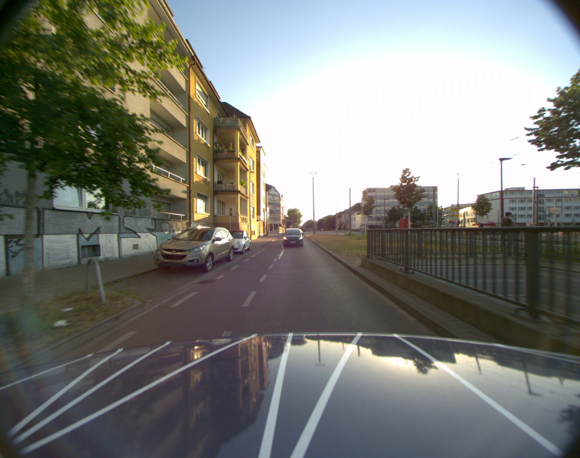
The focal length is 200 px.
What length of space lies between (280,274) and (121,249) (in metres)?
8.00

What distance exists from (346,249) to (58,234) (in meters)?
13.7

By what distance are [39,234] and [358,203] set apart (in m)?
26.3

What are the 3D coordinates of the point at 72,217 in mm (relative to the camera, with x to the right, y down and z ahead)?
(-8117, -499, 7570)

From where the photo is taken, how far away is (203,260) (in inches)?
279

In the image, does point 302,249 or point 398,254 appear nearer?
point 398,254

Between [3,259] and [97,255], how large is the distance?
9.34 feet

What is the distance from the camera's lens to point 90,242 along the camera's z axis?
8.30m

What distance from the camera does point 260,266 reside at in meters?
9.51

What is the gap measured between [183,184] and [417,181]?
18.1 m

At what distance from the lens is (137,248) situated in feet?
35.2

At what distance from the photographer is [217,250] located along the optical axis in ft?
27.2

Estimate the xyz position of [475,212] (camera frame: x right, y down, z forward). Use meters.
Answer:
(23.90, -2.49, 26.39)

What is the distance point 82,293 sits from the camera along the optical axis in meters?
4.34

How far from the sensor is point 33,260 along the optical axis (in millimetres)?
6474

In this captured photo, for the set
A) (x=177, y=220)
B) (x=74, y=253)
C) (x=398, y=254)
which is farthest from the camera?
(x=177, y=220)

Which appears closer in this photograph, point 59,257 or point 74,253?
point 59,257

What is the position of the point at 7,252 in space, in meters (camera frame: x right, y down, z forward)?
(-8.21, 0.61, 5.89)

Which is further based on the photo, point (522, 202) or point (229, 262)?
point (522, 202)

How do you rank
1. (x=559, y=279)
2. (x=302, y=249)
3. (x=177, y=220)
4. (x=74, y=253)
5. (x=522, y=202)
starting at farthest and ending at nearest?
(x=522, y=202) > (x=302, y=249) > (x=177, y=220) > (x=74, y=253) > (x=559, y=279)

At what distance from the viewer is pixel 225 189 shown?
21.2 m

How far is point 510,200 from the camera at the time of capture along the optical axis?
77159mm

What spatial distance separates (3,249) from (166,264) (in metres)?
4.29
